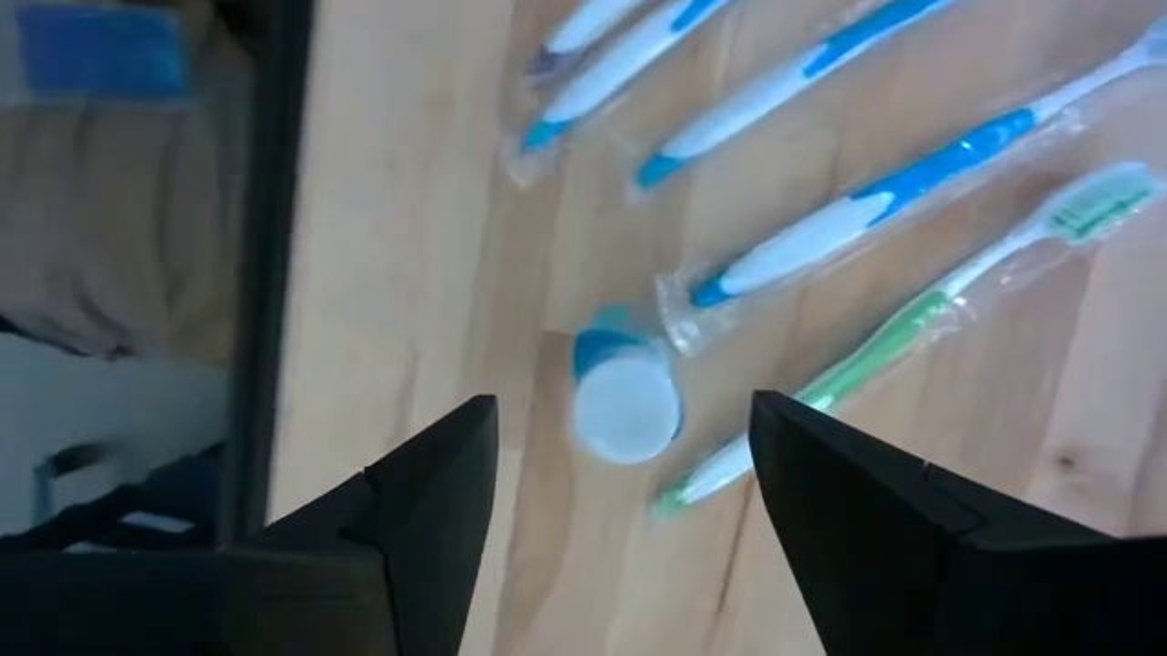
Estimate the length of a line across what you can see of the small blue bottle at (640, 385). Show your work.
Physical size ~ 2.1 cm
Endpoints: (577, 385), (675, 385)
Apparent size = 675 - 577 = 98 px
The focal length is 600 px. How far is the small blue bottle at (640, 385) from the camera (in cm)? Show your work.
Depth = focal length * physical size / apparent size = 600 * 2.1 / 98 = 12.9 cm
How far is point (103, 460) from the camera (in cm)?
105.3
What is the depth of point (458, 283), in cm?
22.5
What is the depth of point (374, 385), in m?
0.24
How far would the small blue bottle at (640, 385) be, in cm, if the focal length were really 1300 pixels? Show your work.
Depth = focal length * physical size / apparent size = 1300 * 2.1 / 98 = 27.9 cm
